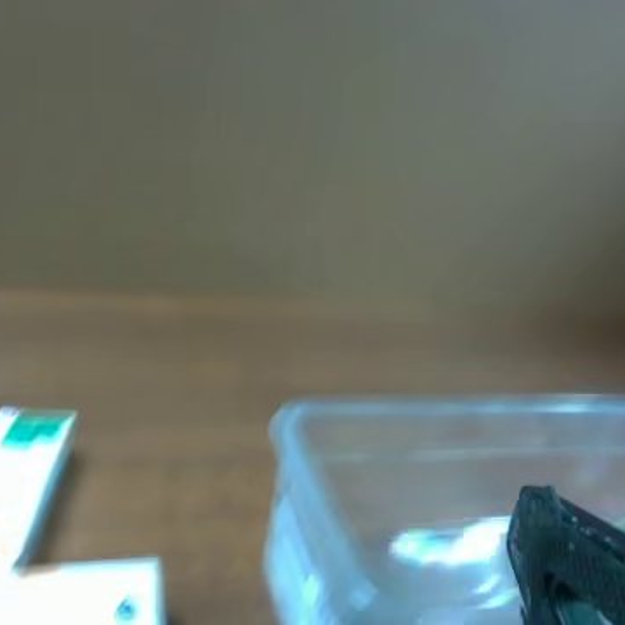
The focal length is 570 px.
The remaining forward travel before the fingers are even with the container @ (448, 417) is 0.19 metres.
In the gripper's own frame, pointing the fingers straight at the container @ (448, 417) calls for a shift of 0.12 metres right and 0.12 metres down.
